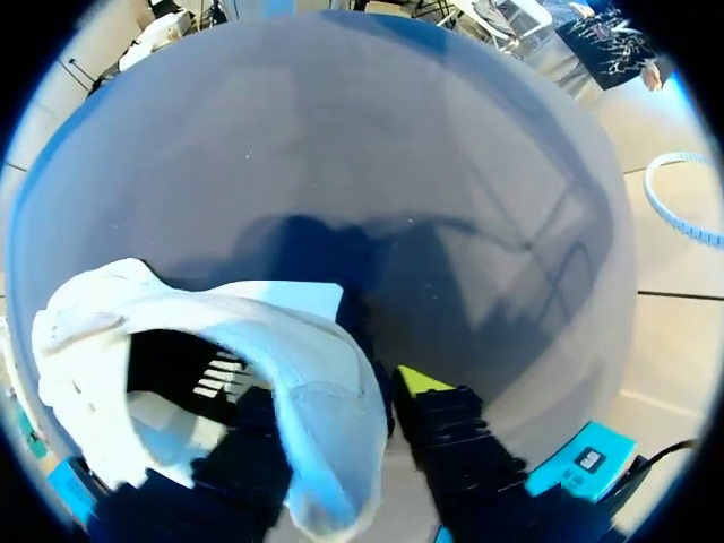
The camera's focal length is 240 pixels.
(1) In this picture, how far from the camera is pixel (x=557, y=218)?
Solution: It's 18.6cm away.
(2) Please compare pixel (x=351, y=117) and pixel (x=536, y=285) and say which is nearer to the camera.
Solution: Going with pixel (x=351, y=117).
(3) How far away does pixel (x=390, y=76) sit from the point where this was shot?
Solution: Pixel (x=390, y=76) sits about 15.2cm away.
